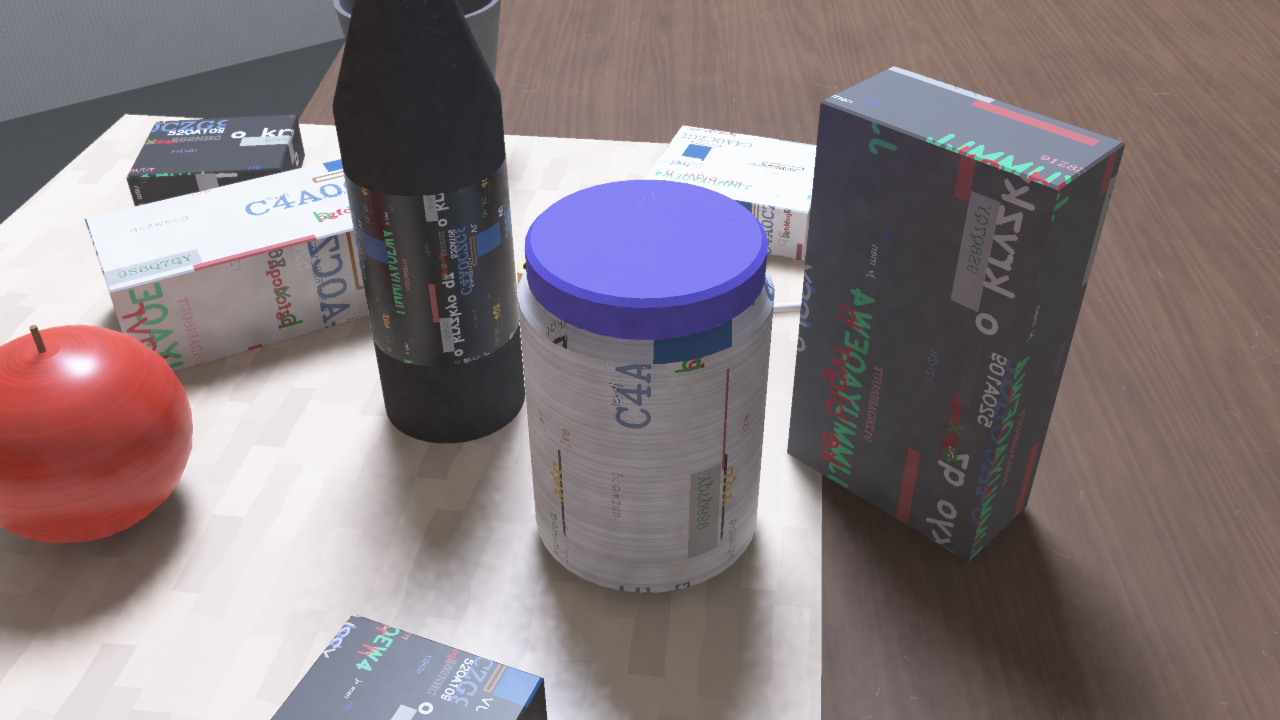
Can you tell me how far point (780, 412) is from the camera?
489 millimetres

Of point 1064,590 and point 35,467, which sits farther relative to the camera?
point 1064,590

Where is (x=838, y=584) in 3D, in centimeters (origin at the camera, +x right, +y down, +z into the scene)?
(7.1, 8.0, 41.2)

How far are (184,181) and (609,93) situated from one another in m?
0.28

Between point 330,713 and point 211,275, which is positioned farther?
point 211,275

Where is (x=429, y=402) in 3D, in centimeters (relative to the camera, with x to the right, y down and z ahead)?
(-8.4, 1.7, 46.1)

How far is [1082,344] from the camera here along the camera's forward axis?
52.8cm

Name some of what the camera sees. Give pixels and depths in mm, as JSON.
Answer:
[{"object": "jar", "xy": [646, 380], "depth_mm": 345}]

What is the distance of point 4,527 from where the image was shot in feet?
1.32

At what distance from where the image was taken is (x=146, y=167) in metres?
0.61

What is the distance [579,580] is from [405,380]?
0.11 metres

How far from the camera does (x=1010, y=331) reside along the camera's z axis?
14.21 inches

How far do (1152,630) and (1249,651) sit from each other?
31 mm

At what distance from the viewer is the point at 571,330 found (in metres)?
0.35

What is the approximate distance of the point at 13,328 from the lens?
54.1cm

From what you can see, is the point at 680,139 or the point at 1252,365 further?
the point at 680,139

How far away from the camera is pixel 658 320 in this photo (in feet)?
1.10

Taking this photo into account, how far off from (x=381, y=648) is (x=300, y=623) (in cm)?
6.0
